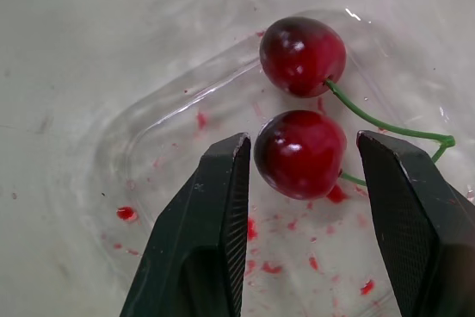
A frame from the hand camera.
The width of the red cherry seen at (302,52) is 3.0 centimetres.
